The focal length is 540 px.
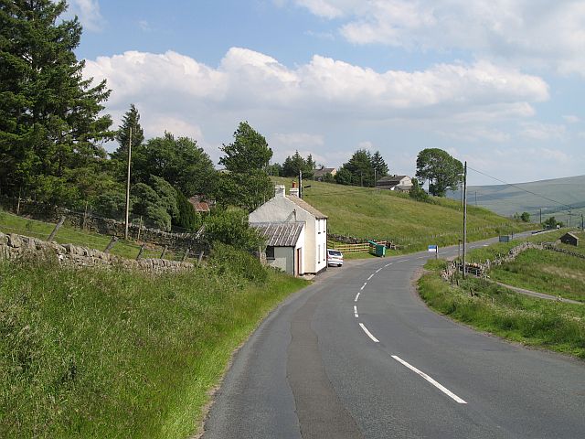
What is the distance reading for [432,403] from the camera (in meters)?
8.20

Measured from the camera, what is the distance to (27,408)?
6.30 metres

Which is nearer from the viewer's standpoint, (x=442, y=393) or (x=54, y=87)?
(x=442, y=393)

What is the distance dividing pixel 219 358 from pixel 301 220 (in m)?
35.6

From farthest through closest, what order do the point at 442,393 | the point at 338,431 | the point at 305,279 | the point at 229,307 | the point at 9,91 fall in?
the point at 305,279
the point at 9,91
the point at 229,307
the point at 442,393
the point at 338,431

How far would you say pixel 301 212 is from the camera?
47750mm

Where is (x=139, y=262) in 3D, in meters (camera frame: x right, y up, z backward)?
(-5.72, -1.62, -20.33)

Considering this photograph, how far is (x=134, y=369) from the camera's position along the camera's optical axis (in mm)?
8789

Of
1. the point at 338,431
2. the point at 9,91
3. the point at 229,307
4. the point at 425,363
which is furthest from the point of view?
the point at 9,91

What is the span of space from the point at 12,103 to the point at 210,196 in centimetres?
4135

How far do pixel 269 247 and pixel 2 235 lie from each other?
3127cm

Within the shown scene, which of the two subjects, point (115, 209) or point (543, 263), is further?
point (543, 263)

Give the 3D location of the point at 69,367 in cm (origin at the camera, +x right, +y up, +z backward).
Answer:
(-321, -212, -782)

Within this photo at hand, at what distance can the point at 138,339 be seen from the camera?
1076 centimetres

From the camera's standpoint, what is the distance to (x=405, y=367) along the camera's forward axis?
1145 centimetres

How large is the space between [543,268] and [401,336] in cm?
5778

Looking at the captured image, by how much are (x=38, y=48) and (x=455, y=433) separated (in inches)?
1343

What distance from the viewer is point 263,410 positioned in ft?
26.8

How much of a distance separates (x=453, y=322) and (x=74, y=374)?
16.9 metres

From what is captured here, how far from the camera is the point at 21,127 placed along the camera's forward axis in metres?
31.3

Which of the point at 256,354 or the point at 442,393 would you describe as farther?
the point at 256,354

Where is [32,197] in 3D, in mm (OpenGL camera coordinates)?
(-16553, 1425, -34625)

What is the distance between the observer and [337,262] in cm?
5709
